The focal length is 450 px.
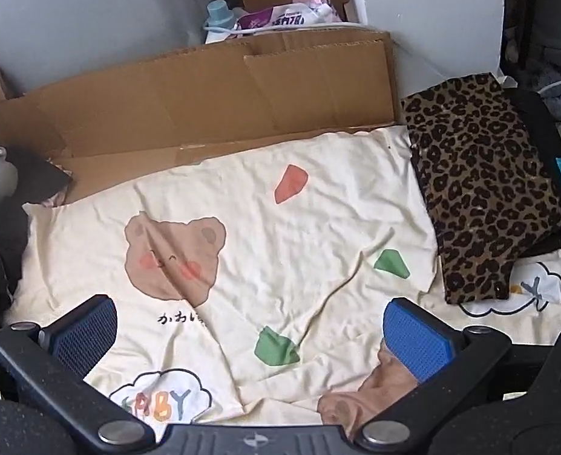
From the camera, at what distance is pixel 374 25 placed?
2.138ft

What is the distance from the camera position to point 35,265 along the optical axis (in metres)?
0.779

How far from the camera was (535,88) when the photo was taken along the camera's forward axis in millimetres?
778

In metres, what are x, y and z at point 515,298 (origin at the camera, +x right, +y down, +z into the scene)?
(0.329, 0.104, 0.566)

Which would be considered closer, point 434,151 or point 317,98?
point 434,151

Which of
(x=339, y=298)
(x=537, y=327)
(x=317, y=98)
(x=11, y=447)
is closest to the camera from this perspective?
(x=11, y=447)

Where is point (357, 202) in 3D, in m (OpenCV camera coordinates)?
(0.125, -0.039, 0.722)

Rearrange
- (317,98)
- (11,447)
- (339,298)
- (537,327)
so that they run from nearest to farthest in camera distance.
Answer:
(11,447)
(537,327)
(339,298)
(317,98)

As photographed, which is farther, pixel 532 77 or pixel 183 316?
pixel 532 77

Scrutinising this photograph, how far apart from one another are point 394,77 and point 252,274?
1.329ft

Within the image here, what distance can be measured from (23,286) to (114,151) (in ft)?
1.225

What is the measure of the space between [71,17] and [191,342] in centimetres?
62.2

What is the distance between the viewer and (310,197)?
2.472ft

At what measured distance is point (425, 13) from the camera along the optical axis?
627 millimetres

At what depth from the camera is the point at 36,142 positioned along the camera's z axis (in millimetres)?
947

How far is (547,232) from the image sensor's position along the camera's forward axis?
0.559m

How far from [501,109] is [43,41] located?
857 millimetres

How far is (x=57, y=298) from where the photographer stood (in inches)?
29.20

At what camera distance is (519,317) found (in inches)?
21.63

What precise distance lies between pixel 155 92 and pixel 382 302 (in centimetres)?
56.3

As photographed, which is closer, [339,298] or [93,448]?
[93,448]

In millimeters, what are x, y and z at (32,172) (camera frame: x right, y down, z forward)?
(-566, -119, 915)

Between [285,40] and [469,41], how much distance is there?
314 mm
